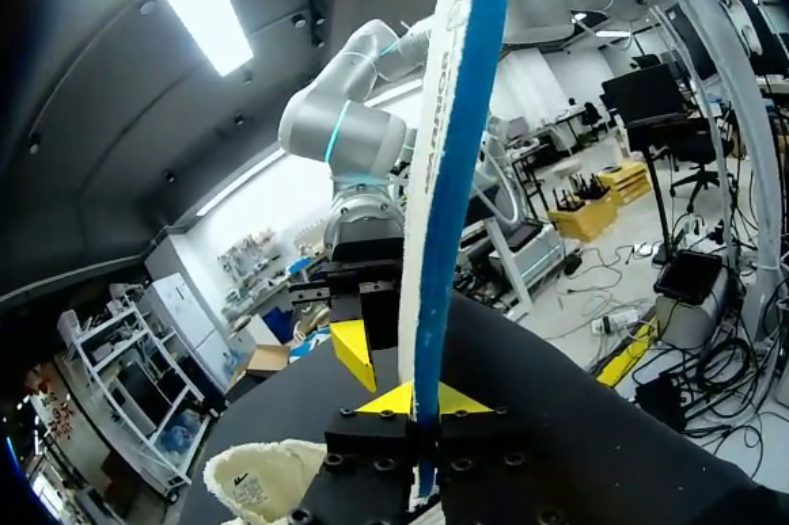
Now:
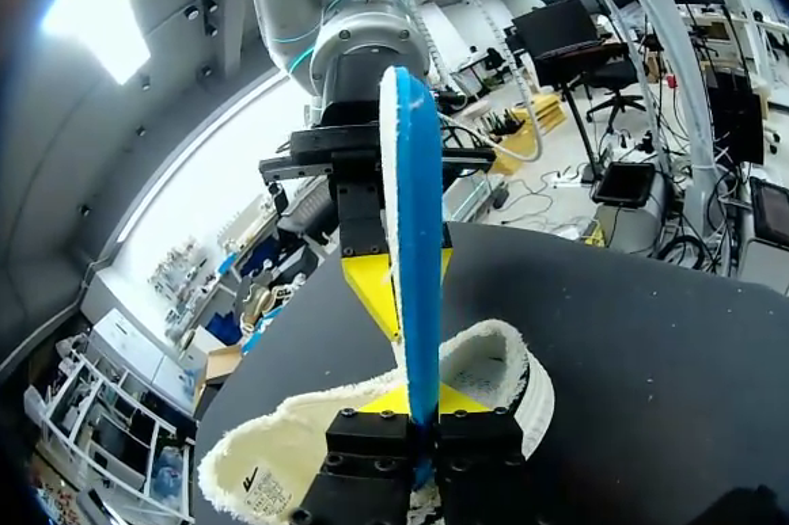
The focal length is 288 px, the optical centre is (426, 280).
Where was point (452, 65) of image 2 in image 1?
[550, 116]
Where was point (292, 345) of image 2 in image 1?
[326, 375]
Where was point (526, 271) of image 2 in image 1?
[522, 386]
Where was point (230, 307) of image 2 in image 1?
[291, 307]
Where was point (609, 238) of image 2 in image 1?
[662, 329]
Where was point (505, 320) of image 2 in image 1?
hidden
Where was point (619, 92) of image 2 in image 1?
[704, 167]
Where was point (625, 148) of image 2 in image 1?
[697, 235]
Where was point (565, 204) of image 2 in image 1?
[633, 282]
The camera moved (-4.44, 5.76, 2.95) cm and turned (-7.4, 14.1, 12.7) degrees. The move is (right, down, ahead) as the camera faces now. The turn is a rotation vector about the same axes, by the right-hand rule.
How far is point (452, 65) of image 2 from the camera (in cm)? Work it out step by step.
Same point in image 1: (550, 116)
Lens distortion: too large to triangulate
Depth by eye ≈ 464.6 cm
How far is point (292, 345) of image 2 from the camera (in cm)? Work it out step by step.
Same point in image 1: (326, 375)
Lens distortion: too large to triangulate
Depth by eye ≈ 40.8 cm
